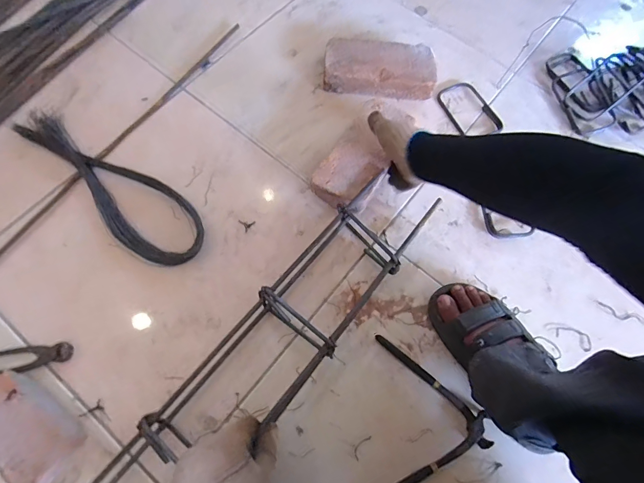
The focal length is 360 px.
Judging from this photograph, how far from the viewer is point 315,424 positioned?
0.542 m

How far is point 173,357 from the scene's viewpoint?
0.568m

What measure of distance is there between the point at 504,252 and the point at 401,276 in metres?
0.194

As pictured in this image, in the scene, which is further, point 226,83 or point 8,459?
point 226,83

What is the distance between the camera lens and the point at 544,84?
767 millimetres

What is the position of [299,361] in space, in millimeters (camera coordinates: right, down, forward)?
(-36, 190, 575)

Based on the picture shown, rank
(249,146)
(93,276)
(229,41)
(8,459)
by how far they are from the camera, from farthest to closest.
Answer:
(229,41), (249,146), (93,276), (8,459)

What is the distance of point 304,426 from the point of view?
540mm

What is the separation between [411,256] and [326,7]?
60.5 centimetres

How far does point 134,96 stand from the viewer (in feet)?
2.385

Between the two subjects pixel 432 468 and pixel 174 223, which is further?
pixel 174 223

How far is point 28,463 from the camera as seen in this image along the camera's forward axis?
483mm

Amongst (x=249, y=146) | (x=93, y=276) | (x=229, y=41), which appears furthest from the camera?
(x=229, y=41)

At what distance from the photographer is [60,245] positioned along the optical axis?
622 mm

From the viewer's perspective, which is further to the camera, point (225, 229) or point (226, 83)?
point (226, 83)

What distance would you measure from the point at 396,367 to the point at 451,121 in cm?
49.1

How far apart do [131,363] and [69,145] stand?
41.0cm

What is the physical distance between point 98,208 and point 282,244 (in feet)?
1.072

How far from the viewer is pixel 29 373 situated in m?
0.541

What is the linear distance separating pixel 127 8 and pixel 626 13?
1.156 metres

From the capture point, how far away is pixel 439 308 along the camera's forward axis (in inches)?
22.91

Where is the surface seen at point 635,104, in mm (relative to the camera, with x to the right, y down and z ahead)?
(648, -283, 749)

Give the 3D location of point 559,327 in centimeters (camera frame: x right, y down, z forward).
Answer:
(39.6, 14.3, 60.5)
